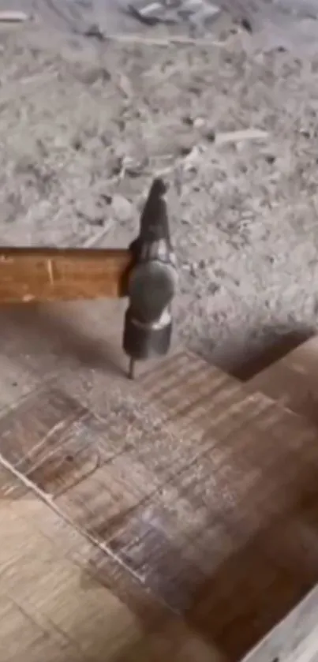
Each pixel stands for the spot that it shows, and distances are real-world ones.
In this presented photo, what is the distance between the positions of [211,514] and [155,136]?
1.63m

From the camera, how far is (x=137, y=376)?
161 cm

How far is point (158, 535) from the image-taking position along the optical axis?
1.33 meters

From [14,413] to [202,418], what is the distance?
0.31m

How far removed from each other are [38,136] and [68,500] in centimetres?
158

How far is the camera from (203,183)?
256 centimetres

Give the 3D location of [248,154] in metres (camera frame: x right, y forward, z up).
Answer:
(0.27, 2.71, 0.53)

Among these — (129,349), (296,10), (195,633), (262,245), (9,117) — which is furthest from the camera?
(296,10)

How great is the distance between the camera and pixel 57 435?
148cm

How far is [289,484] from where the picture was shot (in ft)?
4.71

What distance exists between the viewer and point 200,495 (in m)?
1.40

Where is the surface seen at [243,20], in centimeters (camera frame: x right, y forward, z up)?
(32, 340, 116)

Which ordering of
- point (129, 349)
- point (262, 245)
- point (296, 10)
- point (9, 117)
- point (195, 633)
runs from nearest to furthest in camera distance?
point (195, 633)
point (129, 349)
point (262, 245)
point (9, 117)
point (296, 10)

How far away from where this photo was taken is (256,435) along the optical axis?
1516 mm

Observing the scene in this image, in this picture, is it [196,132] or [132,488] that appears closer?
[132,488]

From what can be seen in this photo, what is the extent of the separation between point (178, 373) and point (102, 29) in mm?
2002

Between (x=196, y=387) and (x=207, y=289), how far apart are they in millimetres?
587

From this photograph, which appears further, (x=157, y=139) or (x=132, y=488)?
(x=157, y=139)

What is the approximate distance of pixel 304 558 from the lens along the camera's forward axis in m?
1.30

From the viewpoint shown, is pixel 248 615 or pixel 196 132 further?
pixel 196 132

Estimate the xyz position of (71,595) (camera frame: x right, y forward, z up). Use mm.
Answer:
(-118, 1228, -356)

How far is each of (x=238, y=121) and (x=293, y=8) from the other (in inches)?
34.8

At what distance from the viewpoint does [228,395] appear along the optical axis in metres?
1.60
